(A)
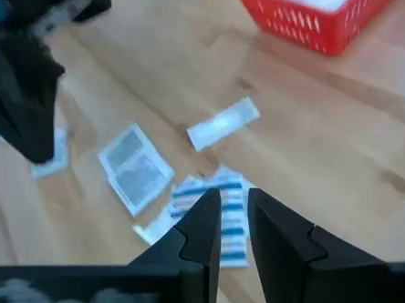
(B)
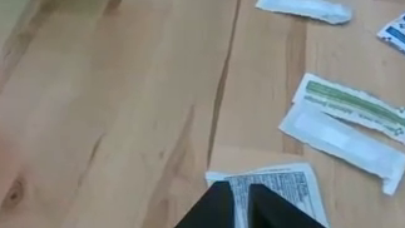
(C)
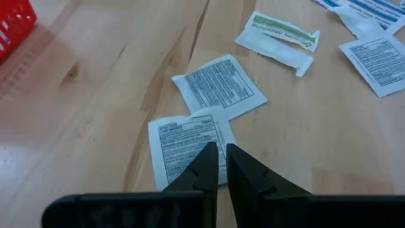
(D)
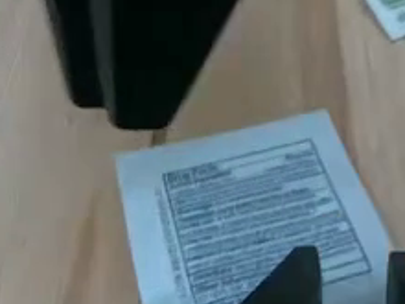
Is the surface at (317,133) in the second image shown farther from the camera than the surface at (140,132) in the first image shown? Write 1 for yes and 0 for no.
0
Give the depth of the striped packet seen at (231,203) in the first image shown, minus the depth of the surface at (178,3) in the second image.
-5.9 centimeters
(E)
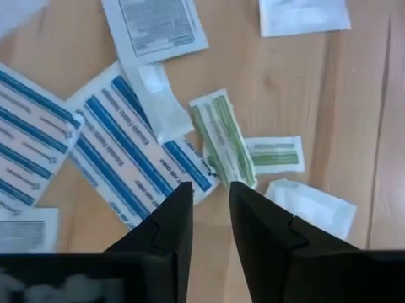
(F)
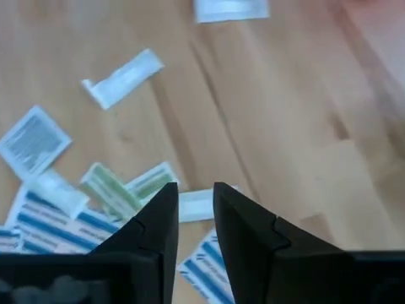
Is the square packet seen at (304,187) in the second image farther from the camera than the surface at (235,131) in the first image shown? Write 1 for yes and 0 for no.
0
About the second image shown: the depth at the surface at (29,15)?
about 26.5 centimeters
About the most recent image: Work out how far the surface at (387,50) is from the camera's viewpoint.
about 23.6 centimeters
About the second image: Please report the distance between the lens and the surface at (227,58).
about 23.8 centimeters
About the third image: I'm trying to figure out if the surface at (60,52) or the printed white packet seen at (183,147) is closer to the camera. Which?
the printed white packet seen at (183,147)
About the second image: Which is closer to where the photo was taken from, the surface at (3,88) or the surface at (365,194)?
the surface at (365,194)
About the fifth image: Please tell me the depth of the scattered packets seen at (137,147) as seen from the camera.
about 15.0 centimeters
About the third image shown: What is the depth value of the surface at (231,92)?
about 14.1 centimeters
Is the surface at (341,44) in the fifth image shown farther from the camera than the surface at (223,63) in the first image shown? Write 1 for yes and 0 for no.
0
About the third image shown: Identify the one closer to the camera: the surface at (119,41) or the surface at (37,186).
the surface at (37,186)
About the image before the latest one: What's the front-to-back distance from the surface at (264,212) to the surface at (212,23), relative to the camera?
about 8.0 centimeters
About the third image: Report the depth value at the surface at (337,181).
about 11.2 centimeters
